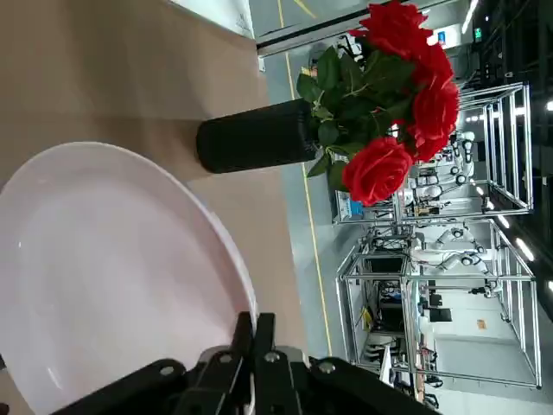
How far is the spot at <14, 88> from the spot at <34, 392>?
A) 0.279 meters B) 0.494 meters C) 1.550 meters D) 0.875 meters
A) 0.279 meters
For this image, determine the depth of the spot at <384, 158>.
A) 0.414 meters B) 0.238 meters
A) 0.414 meters
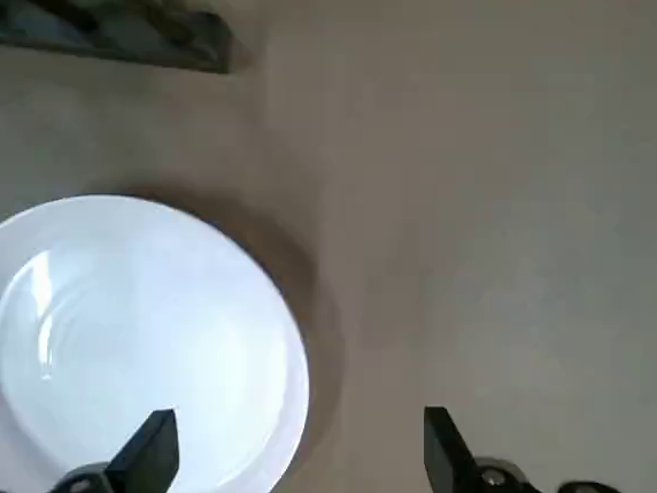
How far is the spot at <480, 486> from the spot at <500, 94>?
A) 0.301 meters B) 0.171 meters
B) 0.171 meters
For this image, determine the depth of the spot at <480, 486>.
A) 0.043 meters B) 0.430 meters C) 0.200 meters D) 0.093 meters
D) 0.093 meters
